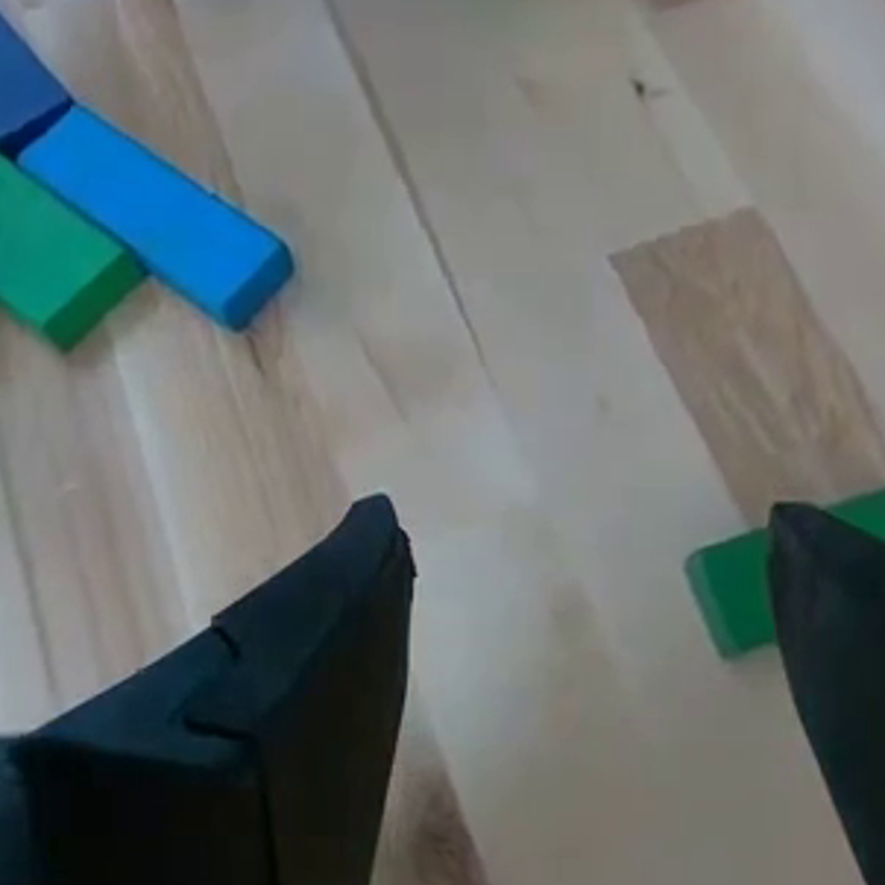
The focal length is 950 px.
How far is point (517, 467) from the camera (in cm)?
23.6
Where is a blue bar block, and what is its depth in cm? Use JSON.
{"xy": [209, 250], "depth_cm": 24.2}
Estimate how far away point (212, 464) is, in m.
0.235
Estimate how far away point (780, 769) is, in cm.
20.9
